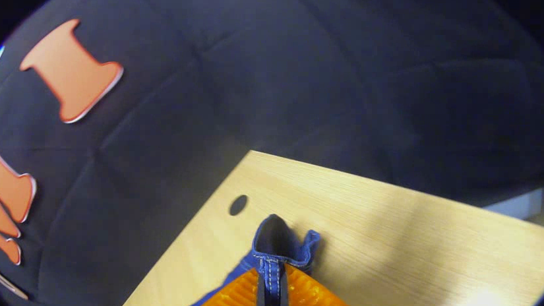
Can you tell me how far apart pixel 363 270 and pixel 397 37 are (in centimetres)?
45.2

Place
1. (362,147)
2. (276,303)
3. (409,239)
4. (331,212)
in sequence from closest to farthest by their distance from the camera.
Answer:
(276,303), (409,239), (331,212), (362,147)

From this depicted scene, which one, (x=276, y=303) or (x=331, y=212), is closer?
(x=276, y=303)

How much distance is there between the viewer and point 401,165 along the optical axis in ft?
1.67

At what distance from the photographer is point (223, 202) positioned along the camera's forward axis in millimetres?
454

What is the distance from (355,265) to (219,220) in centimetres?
30.7

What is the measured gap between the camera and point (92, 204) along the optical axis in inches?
12.52

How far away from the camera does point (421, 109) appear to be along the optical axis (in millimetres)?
388

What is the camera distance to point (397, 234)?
0.625ft

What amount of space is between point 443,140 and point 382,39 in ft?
1.01

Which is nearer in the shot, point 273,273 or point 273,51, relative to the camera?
point 273,273

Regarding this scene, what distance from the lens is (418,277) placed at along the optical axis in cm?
13.5

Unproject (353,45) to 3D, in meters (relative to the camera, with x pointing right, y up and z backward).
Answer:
(0.169, 0.261, -0.364)

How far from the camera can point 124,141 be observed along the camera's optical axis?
353 mm

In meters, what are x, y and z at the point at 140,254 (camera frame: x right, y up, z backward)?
(-0.343, -0.286, -0.404)

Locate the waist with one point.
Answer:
(276,244)

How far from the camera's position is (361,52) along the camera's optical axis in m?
0.37

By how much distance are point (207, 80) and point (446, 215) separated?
0.50m
